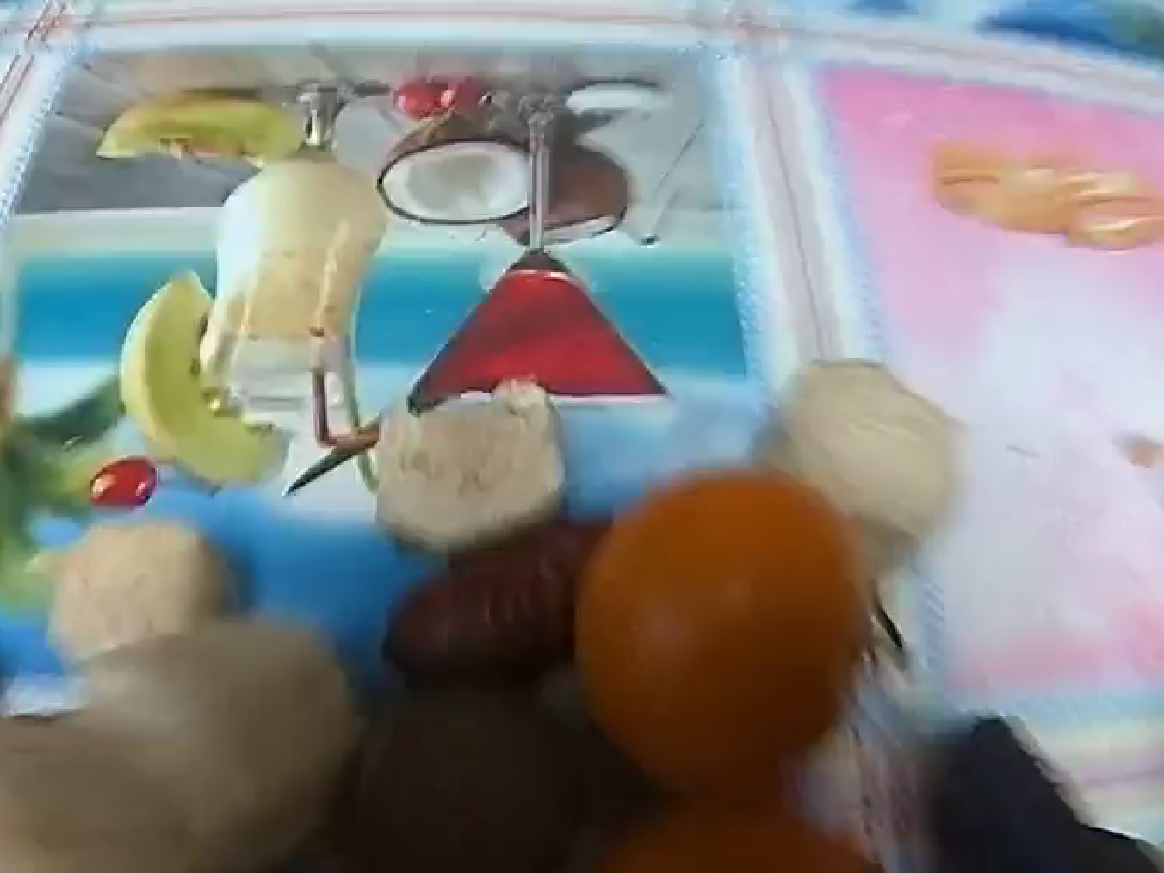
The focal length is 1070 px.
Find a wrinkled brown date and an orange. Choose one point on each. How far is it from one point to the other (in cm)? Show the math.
Wrinkled brown date: at (496, 620), depth ≈ 11.3 cm
Orange: at (717, 596), depth ≈ 9.8 cm
Gap in the image plane ≈ 2.2 cm
Depth gap = 11.3 - 9.8 = 1.5 cm
Total distance = sqrt(gap in the image plane^2 + depth gap^2) = sqrt(2.2^2 + 1.5^2) = 2.7 cm
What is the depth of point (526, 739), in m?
0.11
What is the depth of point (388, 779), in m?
0.10
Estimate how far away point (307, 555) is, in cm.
13.4
